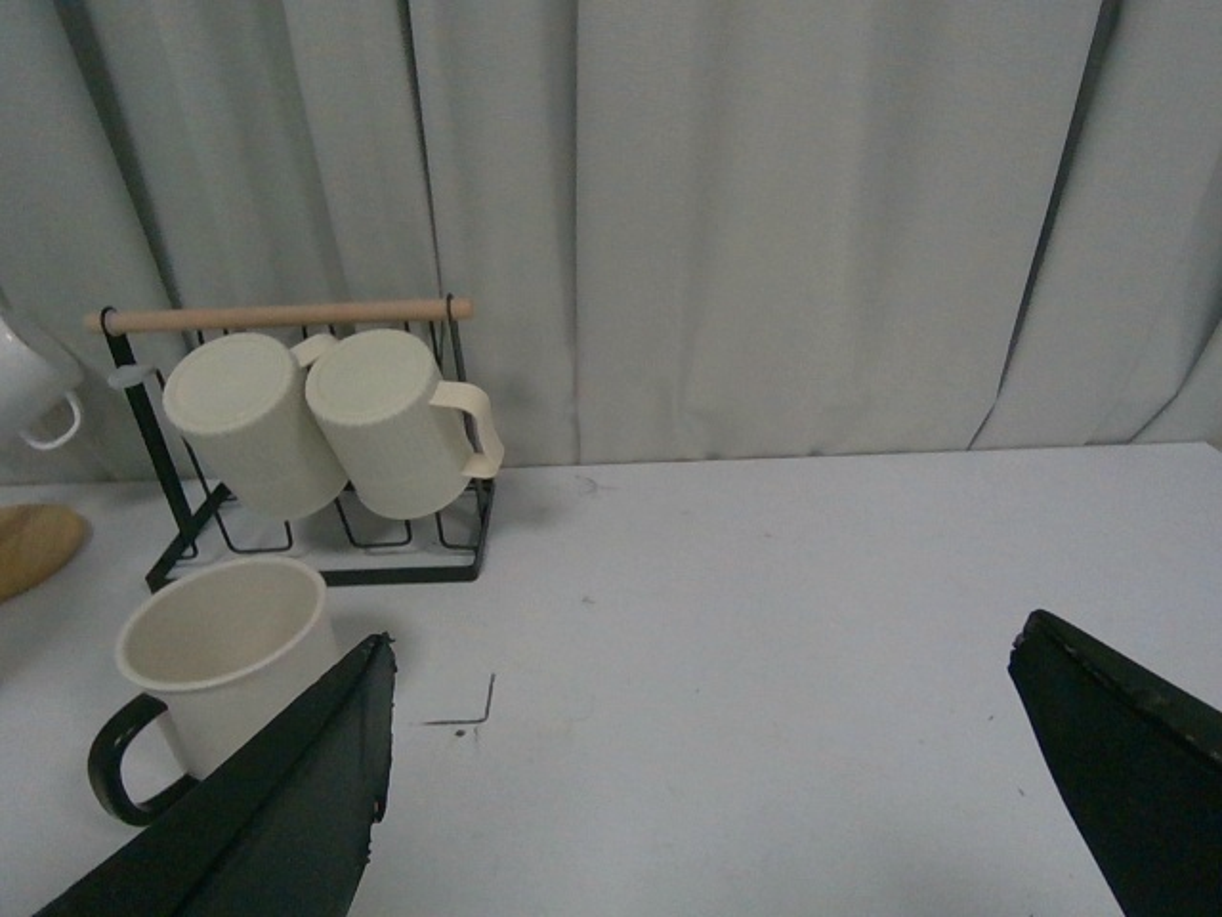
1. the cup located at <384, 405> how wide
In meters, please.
roughly 0.084 meters
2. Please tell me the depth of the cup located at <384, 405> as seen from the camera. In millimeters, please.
Depth: 423 millimeters.
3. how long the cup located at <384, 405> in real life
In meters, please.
That's around 0.117 meters.
